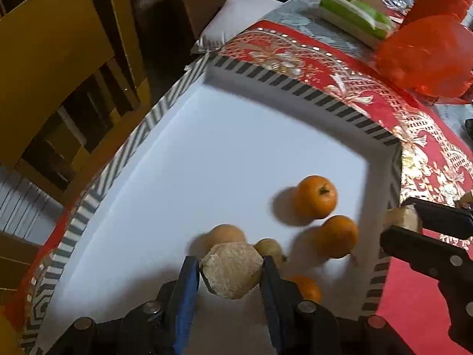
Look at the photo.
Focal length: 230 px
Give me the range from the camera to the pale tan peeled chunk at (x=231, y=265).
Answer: Maybe 10.8 centimeters.
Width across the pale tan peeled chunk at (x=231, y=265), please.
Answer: Roughly 3.0 centimeters.
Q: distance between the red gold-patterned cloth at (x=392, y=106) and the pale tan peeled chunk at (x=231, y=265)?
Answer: That's roughly 32.4 centimeters.
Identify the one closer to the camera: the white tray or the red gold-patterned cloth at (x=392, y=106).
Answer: the white tray
